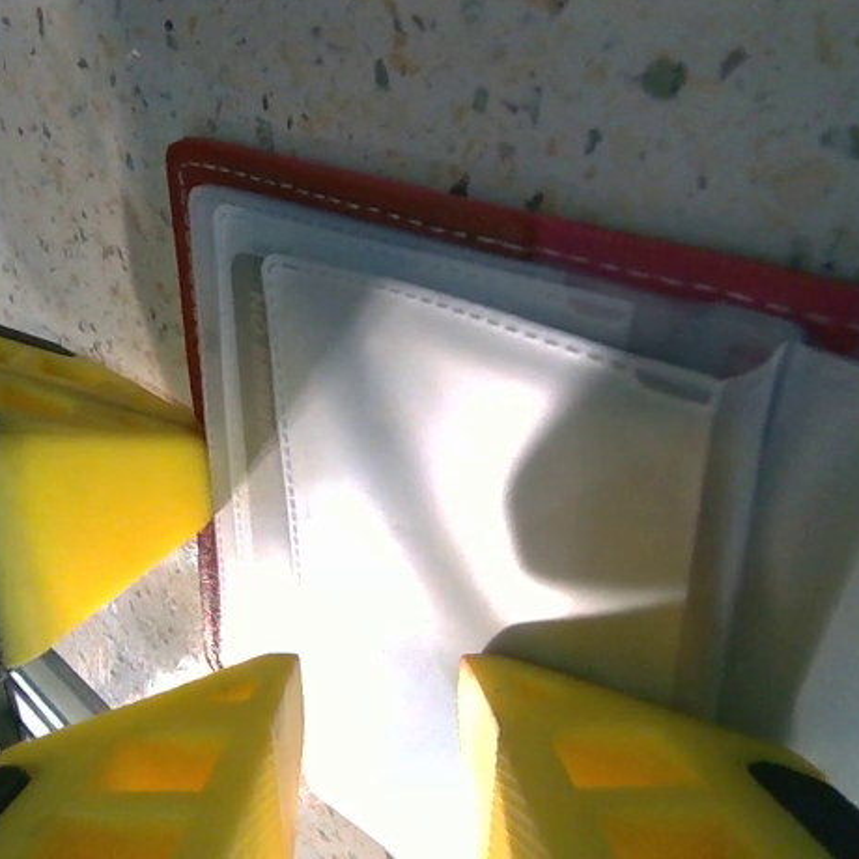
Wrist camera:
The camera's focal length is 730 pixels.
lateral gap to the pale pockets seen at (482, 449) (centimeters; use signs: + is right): +1.1
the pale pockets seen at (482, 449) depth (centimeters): 8.3
